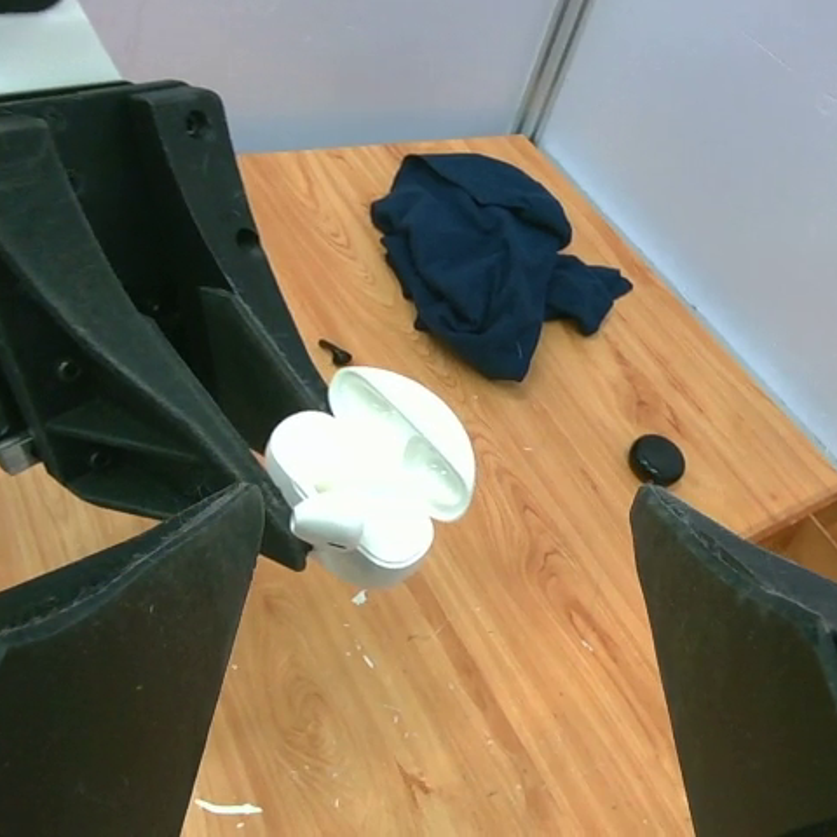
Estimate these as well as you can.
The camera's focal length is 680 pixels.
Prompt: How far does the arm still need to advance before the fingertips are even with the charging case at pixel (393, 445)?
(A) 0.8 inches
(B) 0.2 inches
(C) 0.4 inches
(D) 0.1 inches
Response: (A)

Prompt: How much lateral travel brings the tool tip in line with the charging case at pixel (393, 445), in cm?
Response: left 1.4 centimeters

